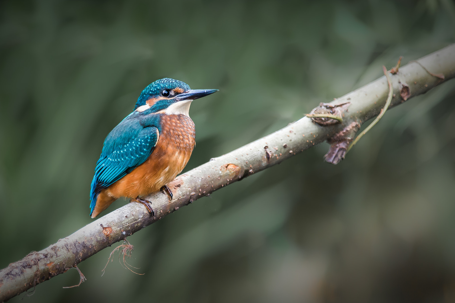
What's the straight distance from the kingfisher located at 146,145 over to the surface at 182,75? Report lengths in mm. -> 150 millimeters or so.
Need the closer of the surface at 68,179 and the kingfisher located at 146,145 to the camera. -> The kingfisher located at 146,145, it seems.
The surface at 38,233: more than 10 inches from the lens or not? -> yes
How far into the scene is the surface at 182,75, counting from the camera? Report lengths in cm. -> I'd estimate 39.7 centimeters.
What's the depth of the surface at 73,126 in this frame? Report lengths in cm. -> That's 38.8 centimeters.
